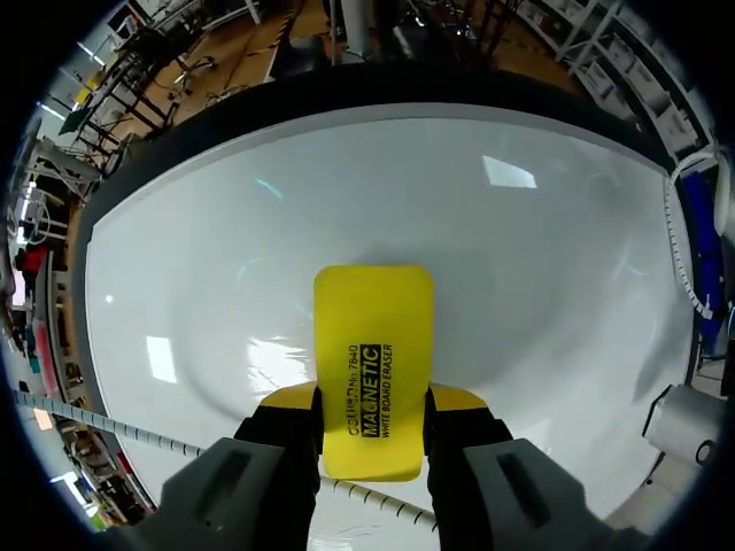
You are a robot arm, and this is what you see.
### Quick check: how far is the eraser located at (373, 367) from pixel (503, 238)? Reply in plain English.
Roughly 4.0 inches in a straight line.

### Quick check: how far is pixel (383, 253) from pixel (299, 119)? Reply in plain English.
Roughly 4.5 inches in a straight line.

### Quick check: how far is pixel (461, 377) from pixel (474, 330)? Reply in plain English.
Roughly 1.1 inches in a straight line.

### Quick check: how far is pixel (286, 256) from pixel (270, 145)? Reply in plain English.
Roughly 3.2 inches in a straight line.

### Depth estimate for pixel (286, 256), please. Reply in plain English.
5.1 inches.

